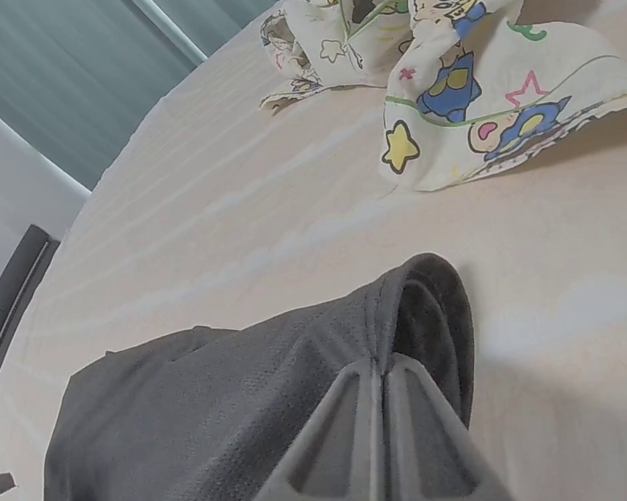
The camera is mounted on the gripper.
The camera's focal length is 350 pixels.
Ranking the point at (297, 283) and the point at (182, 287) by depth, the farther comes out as the point at (182, 287).
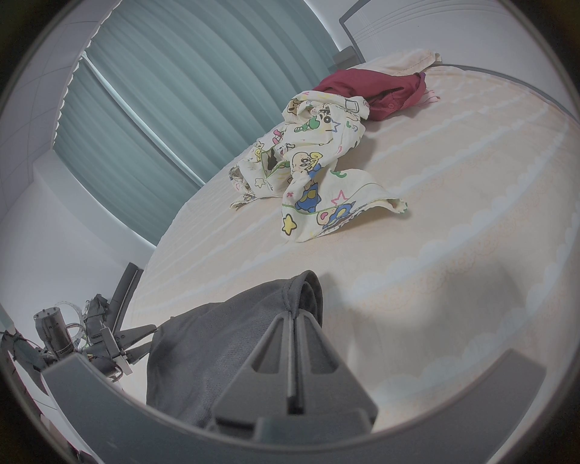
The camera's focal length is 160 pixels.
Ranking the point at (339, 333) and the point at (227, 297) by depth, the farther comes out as the point at (227, 297).
